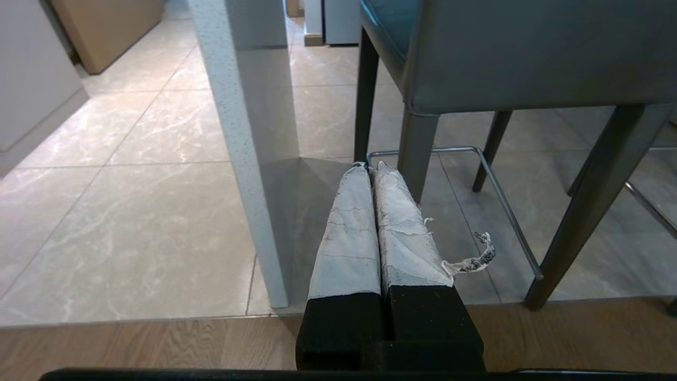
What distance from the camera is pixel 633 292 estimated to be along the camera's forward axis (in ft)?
2.81

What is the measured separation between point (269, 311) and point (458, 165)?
83.1cm

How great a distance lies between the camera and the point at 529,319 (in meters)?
0.81

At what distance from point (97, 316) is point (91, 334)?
0.04m

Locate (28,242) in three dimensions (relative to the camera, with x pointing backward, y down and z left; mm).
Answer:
(-988, 148, 904)

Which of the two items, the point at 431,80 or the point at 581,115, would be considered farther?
the point at 581,115

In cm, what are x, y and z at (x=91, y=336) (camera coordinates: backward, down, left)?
(-78.1, 33.4, 57.1)

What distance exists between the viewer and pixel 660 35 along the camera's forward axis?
15.61 inches

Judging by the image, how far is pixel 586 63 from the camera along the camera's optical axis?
0.41 meters

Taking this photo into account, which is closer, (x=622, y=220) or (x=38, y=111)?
(x=622, y=220)

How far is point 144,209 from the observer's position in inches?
42.66

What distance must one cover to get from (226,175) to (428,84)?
3.102ft

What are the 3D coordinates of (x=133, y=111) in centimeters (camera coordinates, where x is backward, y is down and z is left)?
(-155.0, -36.7, 93.5)

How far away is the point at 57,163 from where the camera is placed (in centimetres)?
126.4

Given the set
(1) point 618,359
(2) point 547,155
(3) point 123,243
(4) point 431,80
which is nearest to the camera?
(4) point 431,80

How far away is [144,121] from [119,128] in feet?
0.32

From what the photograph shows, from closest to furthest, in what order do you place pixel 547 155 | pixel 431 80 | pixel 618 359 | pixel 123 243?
pixel 431 80
pixel 618 359
pixel 123 243
pixel 547 155

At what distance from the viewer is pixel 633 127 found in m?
0.50

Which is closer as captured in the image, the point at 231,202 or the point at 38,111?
the point at 231,202

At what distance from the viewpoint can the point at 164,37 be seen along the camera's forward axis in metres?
2.27

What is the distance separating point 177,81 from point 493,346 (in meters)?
1.80

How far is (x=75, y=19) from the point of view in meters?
1.69

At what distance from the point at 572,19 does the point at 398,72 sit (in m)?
0.21
